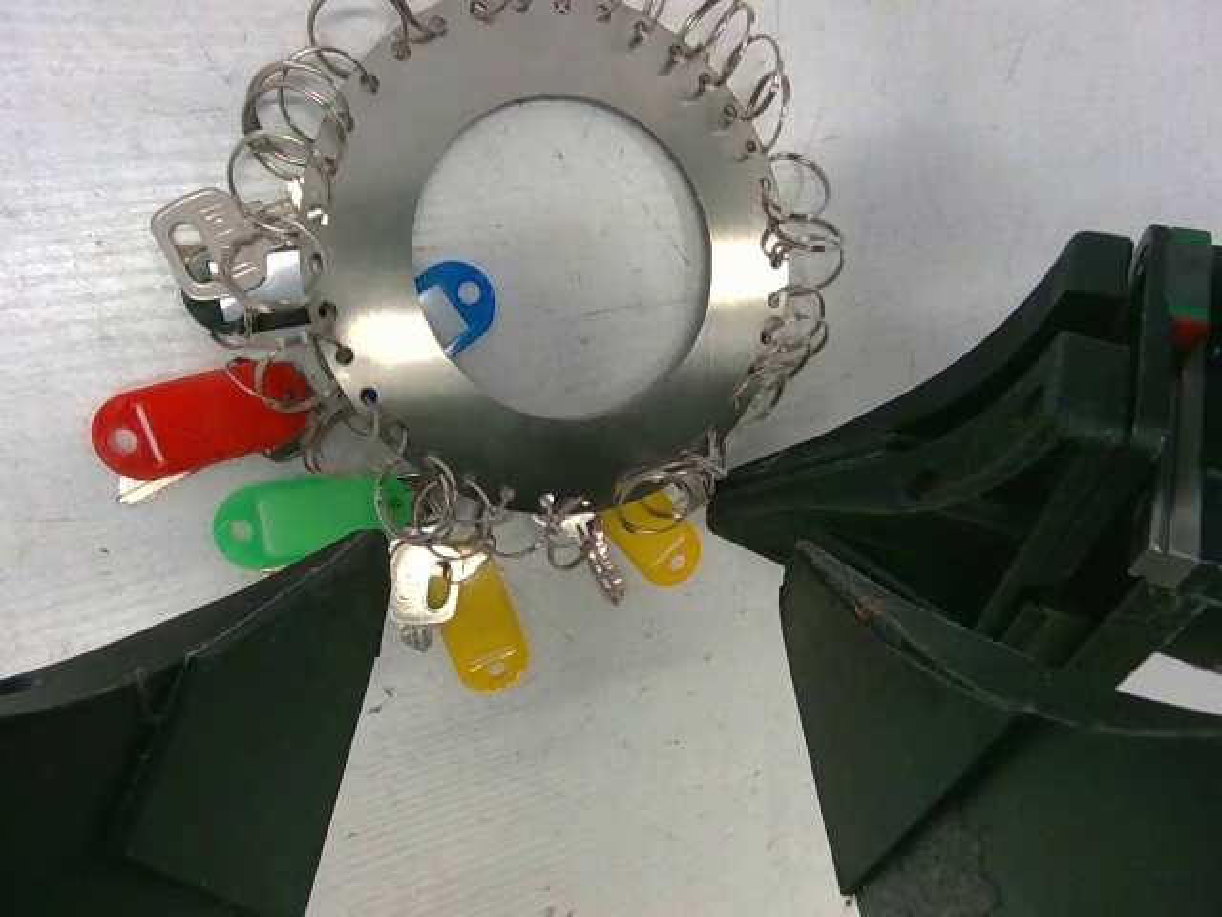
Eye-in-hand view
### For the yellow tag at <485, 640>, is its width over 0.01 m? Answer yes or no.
yes

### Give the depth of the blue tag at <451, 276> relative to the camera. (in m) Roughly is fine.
0.20 m

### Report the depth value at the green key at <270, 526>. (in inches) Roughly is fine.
7 in

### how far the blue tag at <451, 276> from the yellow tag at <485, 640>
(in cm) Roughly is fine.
10 cm

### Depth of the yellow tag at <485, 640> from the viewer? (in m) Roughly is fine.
0.22 m

